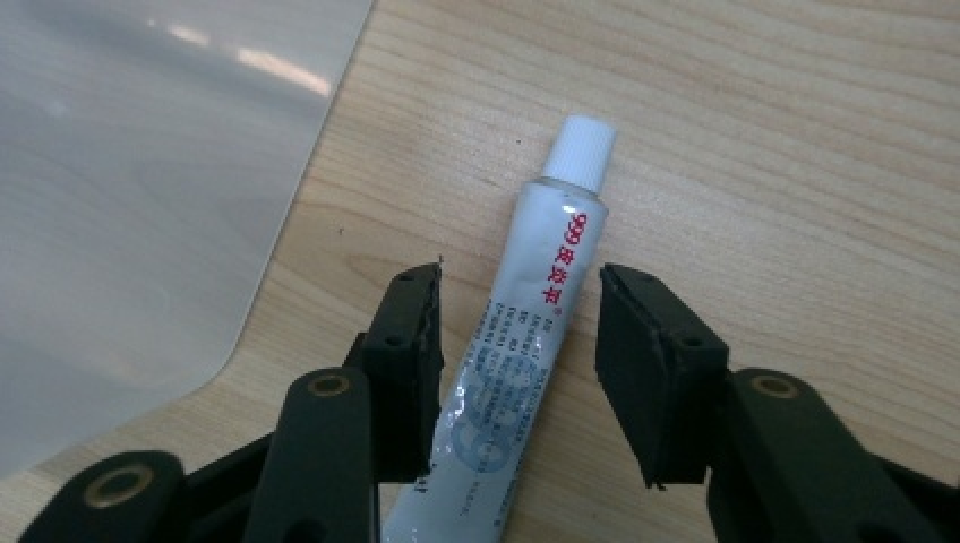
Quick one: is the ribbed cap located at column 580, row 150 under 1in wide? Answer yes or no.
yes
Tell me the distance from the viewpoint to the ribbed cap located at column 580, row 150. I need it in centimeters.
Looks like 11.5cm.
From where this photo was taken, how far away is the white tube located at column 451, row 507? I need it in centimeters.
11.6cm or so.
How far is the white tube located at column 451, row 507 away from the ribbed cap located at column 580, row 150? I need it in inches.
That's roughly 3.5in.
